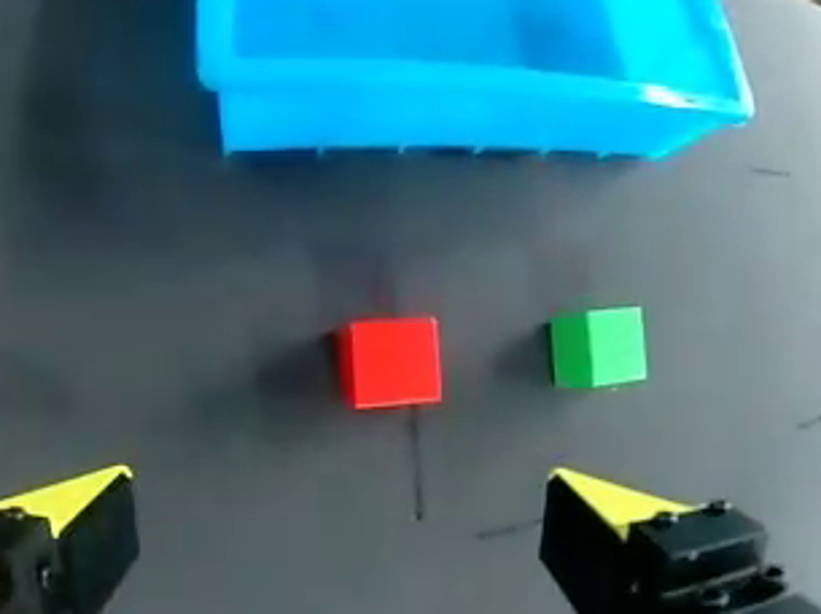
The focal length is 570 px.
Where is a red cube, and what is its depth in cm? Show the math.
Position in the image: (386, 362)
Edges: (386, 318), (390, 406)
Size in the image = √((390 - 386)² + (406 - 318)²) = 88 px
Actual size ≈ 3.0 cm
Depth = focal length · actual size / size in the image = 570 · 3.0 / 88 = 19.4 cm
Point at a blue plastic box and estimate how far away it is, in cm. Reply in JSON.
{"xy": [448, 117], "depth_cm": 20.1}
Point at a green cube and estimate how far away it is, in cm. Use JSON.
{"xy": [596, 348], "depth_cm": 20.1}
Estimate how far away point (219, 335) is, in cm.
21.0
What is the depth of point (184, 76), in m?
0.23
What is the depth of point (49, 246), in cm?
20.6
